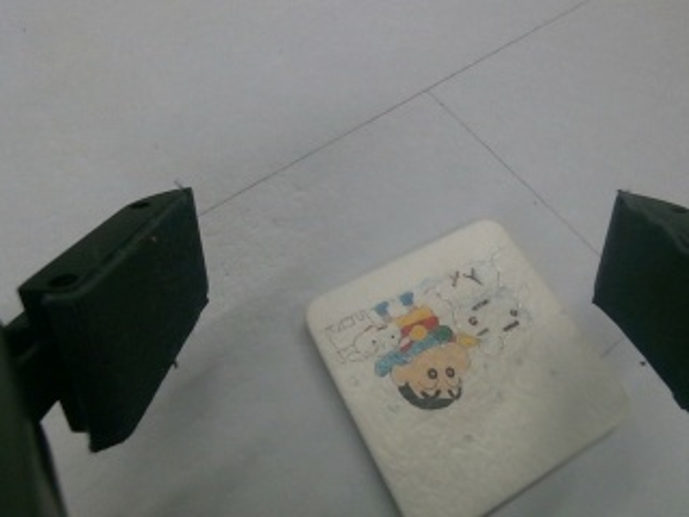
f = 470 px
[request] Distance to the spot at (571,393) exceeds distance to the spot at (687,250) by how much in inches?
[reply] 1.8 inches
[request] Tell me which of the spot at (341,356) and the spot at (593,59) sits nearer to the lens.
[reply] The spot at (341,356)
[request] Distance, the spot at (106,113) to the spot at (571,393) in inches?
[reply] 6.0 inches
